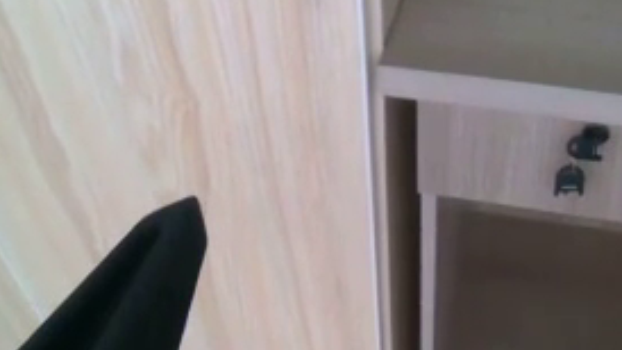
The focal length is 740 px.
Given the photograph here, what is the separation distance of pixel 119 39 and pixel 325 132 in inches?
7.00

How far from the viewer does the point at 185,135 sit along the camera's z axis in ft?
2.245

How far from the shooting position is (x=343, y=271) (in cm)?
75.6

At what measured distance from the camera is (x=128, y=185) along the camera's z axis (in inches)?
29.55

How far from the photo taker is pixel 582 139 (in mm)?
570

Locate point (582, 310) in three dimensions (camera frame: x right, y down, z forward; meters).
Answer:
(0.402, 0.201, 1.054)

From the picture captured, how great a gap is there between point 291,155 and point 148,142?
134 mm

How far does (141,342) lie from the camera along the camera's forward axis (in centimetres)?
10.4

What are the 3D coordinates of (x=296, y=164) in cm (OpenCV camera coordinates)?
(-1.1, -0.7, 67.1)

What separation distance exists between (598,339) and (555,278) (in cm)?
12.0

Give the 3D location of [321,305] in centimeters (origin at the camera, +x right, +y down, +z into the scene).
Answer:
(1.2, 14.3, 80.5)

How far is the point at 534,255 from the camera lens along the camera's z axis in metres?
1.128

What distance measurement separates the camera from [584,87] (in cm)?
54.4

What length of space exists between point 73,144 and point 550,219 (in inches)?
29.50

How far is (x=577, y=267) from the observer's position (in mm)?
1106

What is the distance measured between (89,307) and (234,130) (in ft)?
1.849

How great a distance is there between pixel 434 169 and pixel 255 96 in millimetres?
164

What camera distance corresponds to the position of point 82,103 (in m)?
0.692
